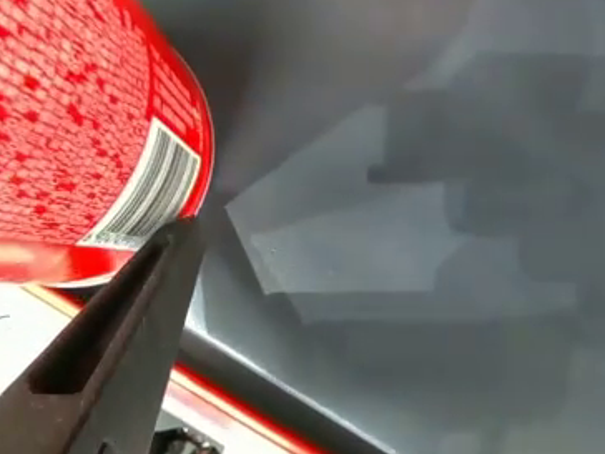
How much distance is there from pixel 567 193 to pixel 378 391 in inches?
2.92

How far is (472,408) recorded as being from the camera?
0.137m

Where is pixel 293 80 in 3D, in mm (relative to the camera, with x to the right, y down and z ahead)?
(-2, -38, 146)

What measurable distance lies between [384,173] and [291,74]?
35mm

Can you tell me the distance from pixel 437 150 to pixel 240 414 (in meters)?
0.085

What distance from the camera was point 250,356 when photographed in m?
0.139

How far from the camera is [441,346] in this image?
13.9 cm

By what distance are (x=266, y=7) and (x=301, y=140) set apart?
36mm

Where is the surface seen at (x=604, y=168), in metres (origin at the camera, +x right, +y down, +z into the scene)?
(0.084, -0.016, 0.144)

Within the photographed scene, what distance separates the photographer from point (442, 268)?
141 mm

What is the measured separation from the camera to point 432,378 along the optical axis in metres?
0.138

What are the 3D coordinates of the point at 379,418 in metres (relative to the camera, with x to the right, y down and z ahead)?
(0.020, 0.049, 0.136)

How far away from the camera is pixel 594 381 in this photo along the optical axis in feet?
0.452

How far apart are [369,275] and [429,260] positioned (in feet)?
0.054

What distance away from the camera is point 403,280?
14.1 cm

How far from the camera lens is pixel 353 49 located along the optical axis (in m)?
0.147

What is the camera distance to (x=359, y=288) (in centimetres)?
14.0
